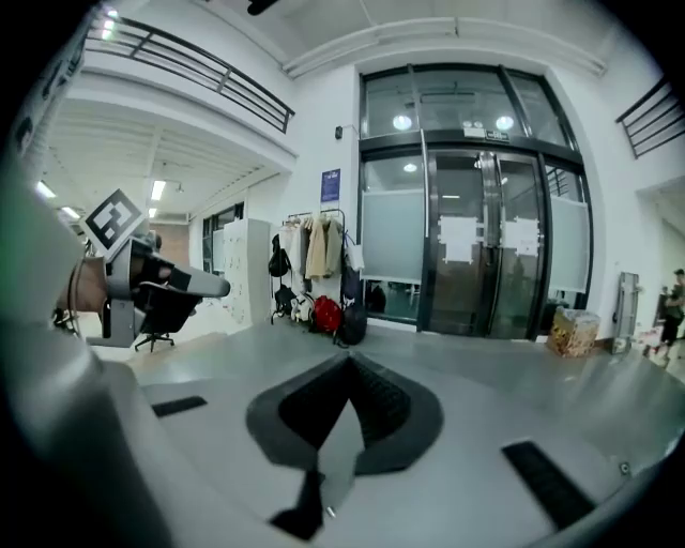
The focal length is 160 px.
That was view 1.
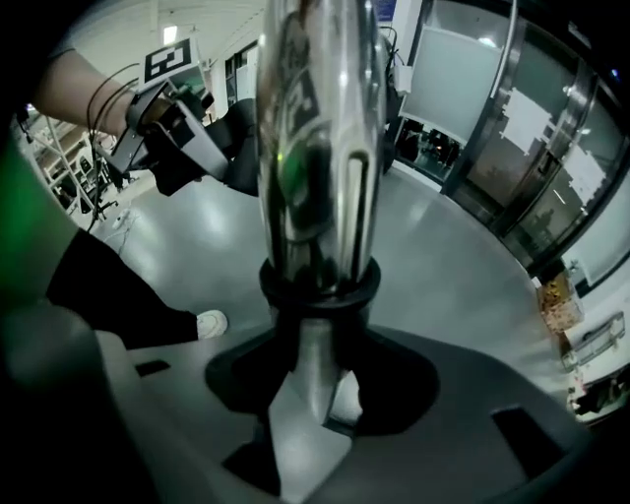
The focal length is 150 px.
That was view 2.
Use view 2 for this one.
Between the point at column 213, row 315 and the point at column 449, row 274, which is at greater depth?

the point at column 449, row 274

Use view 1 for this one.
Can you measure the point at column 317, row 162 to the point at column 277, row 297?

about 2.15 m

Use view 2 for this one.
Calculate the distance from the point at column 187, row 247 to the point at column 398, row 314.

about 1.13 m

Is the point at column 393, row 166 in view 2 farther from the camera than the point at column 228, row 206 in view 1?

no

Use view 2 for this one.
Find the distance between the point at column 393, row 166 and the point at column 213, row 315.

about 2.37 m

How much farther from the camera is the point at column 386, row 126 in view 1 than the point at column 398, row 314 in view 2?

1.45 m

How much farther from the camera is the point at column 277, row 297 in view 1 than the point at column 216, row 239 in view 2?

1.45 m

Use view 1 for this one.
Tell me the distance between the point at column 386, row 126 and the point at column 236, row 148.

about 2.24 m

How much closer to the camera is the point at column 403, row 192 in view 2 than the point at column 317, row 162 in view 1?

0.90 m

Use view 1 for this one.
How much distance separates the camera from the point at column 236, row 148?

about 1.58 m

